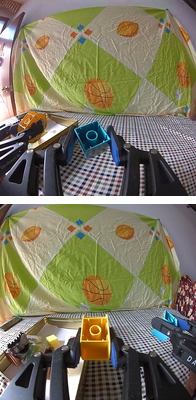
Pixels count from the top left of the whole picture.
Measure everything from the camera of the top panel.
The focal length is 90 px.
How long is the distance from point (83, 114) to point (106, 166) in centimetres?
39.3

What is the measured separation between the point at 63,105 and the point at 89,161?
1.431ft

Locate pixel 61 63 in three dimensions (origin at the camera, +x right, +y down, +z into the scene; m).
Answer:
(-0.208, -0.207, 0.488)

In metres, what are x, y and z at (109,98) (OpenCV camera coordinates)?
(0.062, 0.001, 0.481)

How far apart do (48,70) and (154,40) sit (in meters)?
0.663

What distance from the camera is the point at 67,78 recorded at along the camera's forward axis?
19.66 inches

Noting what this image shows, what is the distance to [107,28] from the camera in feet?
1.374

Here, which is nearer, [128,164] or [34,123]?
[128,164]

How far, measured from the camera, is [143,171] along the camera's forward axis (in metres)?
0.147

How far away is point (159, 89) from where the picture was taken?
0.427 m

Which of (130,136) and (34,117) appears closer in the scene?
(34,117)

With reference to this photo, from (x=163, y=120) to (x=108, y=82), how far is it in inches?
14.46

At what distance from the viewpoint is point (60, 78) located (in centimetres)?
50.4

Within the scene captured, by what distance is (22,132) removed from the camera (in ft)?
0.322

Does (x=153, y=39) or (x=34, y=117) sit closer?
(x=34, y=117)

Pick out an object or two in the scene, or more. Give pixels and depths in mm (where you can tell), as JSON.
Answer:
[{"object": "tin", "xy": [63, 120], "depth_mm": 378}, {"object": "teal toy block", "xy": [93, 139]}]

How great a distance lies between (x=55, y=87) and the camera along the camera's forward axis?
1.762 ft

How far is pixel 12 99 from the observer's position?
1.918ft
